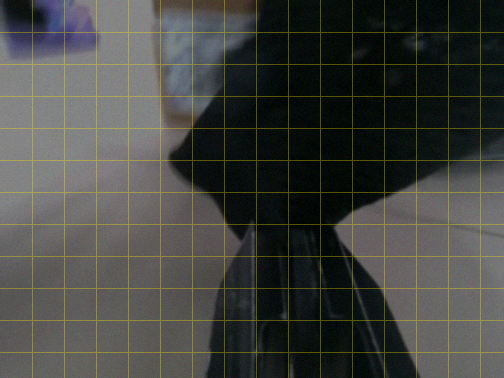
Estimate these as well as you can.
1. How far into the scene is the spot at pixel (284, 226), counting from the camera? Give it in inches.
Roughly 3.0 inches
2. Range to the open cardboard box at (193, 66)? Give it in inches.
Roughly 8.9 inches
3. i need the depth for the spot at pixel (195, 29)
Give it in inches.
Roughly 8.3 inches
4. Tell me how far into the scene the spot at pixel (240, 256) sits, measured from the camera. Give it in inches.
Roughly 2.7 inches
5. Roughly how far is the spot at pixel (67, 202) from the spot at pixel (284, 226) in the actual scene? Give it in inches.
Roughly 6.6 inches
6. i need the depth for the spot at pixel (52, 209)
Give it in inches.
Roughly 7.3 inches
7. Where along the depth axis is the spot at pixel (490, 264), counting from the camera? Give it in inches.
Roughly 6.2 inches
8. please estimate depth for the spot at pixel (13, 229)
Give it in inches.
Roughly 6.7 inches
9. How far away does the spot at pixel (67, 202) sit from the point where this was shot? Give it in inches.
Roughly 7.5 inches
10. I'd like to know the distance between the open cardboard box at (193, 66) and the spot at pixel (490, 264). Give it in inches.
Roughly 8.6 inches
